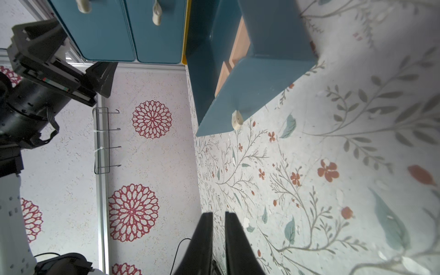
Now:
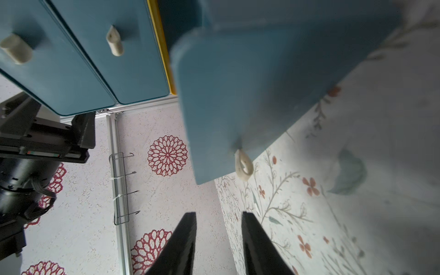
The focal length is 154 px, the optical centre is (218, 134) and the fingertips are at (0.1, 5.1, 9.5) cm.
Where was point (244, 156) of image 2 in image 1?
[238, 115]
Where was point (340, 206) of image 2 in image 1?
[283, 144]
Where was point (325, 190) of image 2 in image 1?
[278, 137]
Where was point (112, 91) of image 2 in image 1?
[136, 49]
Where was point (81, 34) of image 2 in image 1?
[132, 0]
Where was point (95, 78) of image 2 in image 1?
[127, 35]
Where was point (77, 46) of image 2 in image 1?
[123, 7]
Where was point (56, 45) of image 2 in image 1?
[109, 2]
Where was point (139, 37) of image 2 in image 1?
[172, 13]
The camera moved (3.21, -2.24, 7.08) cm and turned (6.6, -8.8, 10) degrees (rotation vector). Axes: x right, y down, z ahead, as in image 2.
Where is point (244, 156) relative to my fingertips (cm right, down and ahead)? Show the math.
In image 1: (238, 115)
Lens distortion: small, but non-square pixels can throw off triangulation
Depth by eye ≈ 10.7 cm
Right of the camera ≈ 1.9 cm
Down from the camera ≈ 1.4 cm
Offset = (right, down, depth) - fingertips = (1.9, 1.4, 10.7) - (0.1, 5.1, 9.5) = (1.8, -3.7, 1.2) cm
Would closing now pinch that exact spot? no
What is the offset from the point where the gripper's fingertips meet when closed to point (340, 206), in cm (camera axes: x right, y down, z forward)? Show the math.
In image 1: (283, 144)
Lens distortion: small
With the camera's turn undone = (283, 144) rotated by (-6.6, 8.8, -10) degrees = (316, 149)
Disparity in y = 149 - 206 = -57 px
Pixels from centre = 149 - 134 = 15 px
Depth = (focal length × move down - pixels from centre × move ahead) / disparity = (154 × (-2.24) - 15 × 7.08) / (-57) = (-344.96 - 106.2) / (-57) = -451.16 / (-57) = 7.9 cm
Right of the camera ≈ 6.3 cm
Down from the camera ≈ 3.4 cm
Offset = (right, down, depth) - fingertips = (6.3, 3.4, 7.9) - (0.1, 5.1, 9.5) = (6.2, -1.7, -1.6) cm
Would closing now pinch that exact spot? no
